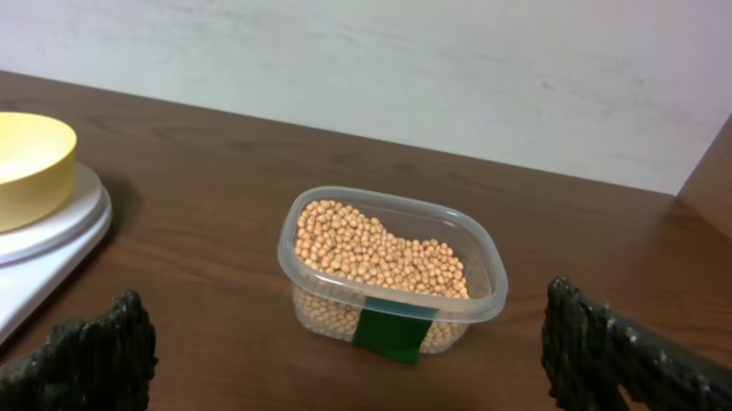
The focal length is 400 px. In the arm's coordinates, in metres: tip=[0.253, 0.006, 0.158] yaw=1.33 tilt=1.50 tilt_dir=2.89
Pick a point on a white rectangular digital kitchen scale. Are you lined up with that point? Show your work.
White rectangular digital kitchen scale: pixel (15, 264)
Going straight down, the gripper lands: below the image
Error right in the image ≈ -0.205 m
Error up in the image ≈ 0.142 m
Image right, in the arm's axes = (cos(yaw), sin(yaw)) = (cos(1.33), sin(1.33)) = (0.238, 0.971)
Image up, in the arm's axes = (-sin(yaw), cos(yaw)) = (-0.971, 0.238)
Move = error right × image right + error up × image up = -0.205 × (0.238, 0.971) + 0.142 × (-0.971, 0.238) = (-0.187, -0.165) m
Target = tip + move = (0.253, 0.006) + (-0.187, -0.165) = (0.066, -0.159) m
Length of the move = √((-0.187)² + (-0.165)²) = 0.249 m
Lined up (within 0.02 m)? 0.249 ≥ 0.02, so no
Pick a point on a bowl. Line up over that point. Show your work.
Bowl: pixel (15, 147)
Going straight down, the gripper lands: below the image
Error right in the image ≈ -0.257 m
Error up in the image ≈ 0.229 m
Image right, in the arm's axes = (cos(yaw), sin(yaw)) = (cos(1.33), sin(1.33)) = (0.238, 0.971)
Image up, in the arm's axes = (-sin(yaw), cos(yaw)) = (-0.971, 0.238)
Move = error right × image right + error up × image up = -0.257 × (0.238, 0.971) + 0.229 × (-0.971, 0.238) = (-0.284, -0.195) m
Target = tip + move = (0.253, 0.006) + (-0.284, -0.195) = (-0.031, -0.189) m
Length of the move = √((-0.284)² + (-0.195)²) = 0.345 m
Lined up before moving (within 0.02 m)? 0.345 ≥ 0.02, so no
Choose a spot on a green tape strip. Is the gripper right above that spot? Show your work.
Green tape strip: pixel (389, 333)
Going straight down, the gripper lands: below the image
Error right in the image ≈ 0.055 m
Error up in the image ≈ 0.122 m
Image right, in the arm's axes = (cos(yaw), sin(yaw)) = (cos(1.33), sin(1.33)) = (0.238, 0.971)
Image up, in the arm's axes = (-sin(yaw), cos(yaw)) = (-0.971, 0.238)
Move = error right × image right + error up × image up = 0.055 × (0.238, 0.971) + 0.122 × (-0.971, 0.238) = (-0.105, 0.082) m
Target = tip + move = (0.253, 0.006) + (-0.105, 0.082) = (0.148, 0.088) m
Length of the move = √((-0.105)² + 0.082²) = 0.133 m
Lined up (within 0.02 m)? 0.133 ≥ 0.02, so no
